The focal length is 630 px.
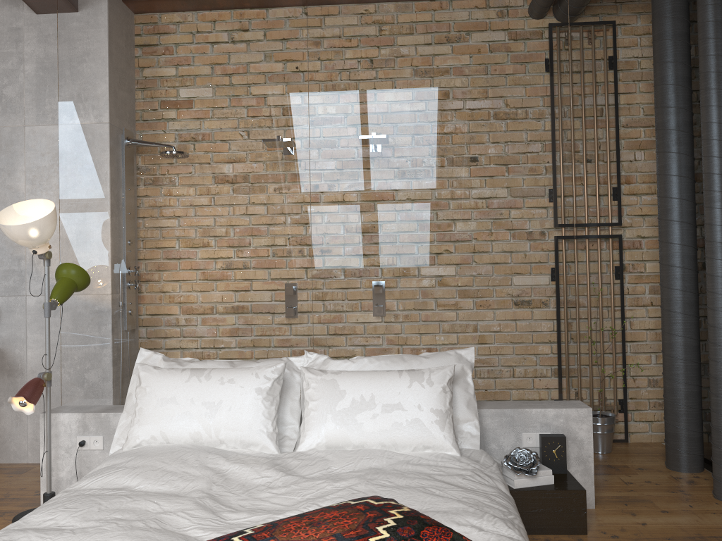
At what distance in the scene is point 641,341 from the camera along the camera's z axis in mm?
4319

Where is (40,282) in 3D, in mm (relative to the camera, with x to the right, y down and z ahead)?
(-2118, 82, 4133)

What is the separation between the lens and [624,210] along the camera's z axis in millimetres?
4346

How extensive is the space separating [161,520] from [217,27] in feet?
8.53

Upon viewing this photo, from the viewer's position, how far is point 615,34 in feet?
14.0

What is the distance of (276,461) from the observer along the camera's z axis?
8.46ft

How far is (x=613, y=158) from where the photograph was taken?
4271mm

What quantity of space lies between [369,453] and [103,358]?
66.7 inches

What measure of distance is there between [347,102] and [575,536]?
7.91ft

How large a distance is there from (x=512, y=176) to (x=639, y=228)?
1511mm

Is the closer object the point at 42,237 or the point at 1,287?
the point at 42,237

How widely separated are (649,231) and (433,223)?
187cm

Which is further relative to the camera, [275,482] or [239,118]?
[239,118]

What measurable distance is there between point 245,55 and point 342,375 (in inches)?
72.5

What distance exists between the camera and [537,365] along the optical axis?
3316 mm

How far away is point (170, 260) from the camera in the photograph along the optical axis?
3440 mm

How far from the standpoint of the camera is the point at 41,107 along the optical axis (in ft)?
13.6

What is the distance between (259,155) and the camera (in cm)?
342

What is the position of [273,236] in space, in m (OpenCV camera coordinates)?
(-0.48, -0.19, 3.41)

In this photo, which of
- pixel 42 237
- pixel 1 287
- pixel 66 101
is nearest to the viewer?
pixel 42 237

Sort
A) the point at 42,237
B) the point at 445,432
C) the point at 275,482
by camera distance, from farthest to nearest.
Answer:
the point at 42,237 → the point at 445,432 → the point at 275,482

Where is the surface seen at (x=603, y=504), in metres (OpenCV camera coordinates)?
(1.22, 1.18, 3.14)

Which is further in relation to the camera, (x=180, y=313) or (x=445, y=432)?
(x=180, y=313)
